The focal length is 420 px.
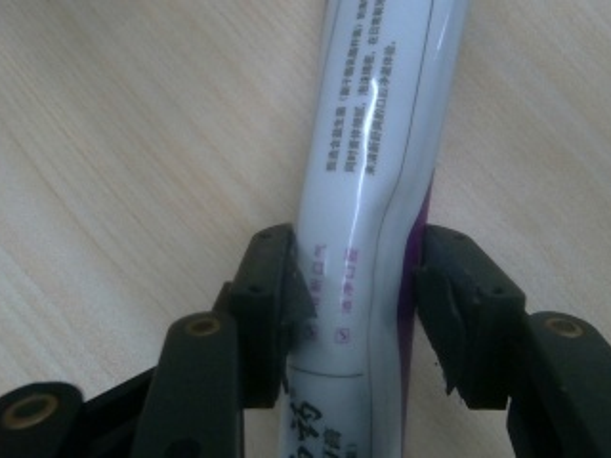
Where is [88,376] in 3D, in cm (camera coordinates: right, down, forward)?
(-6.1, 4.2, 11.8)

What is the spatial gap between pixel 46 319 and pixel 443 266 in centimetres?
10.9

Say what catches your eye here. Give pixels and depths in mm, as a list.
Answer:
- white tube [382, 144]: 85 mm
- table [58, 144]: 122 mm

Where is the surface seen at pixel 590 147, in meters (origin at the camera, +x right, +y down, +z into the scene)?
(0.085, -0.024, 0.120)

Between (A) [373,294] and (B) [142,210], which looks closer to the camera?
(A) [373,294]

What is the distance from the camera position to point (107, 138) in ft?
0.40

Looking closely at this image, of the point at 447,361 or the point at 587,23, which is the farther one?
the point at 587,23

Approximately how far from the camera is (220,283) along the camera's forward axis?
0.390 feet

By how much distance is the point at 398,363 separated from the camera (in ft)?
0.27

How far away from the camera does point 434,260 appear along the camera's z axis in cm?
8.4

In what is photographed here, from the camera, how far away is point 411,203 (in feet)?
0.26

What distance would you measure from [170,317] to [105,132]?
57 mm

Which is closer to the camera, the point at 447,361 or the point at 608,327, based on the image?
the point at 447,361

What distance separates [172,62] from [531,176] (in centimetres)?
11.1

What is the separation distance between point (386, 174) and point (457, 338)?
1.27 inches

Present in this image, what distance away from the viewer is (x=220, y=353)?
6.0 cm

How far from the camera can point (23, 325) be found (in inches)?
4.68

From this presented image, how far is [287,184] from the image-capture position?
0.12 m
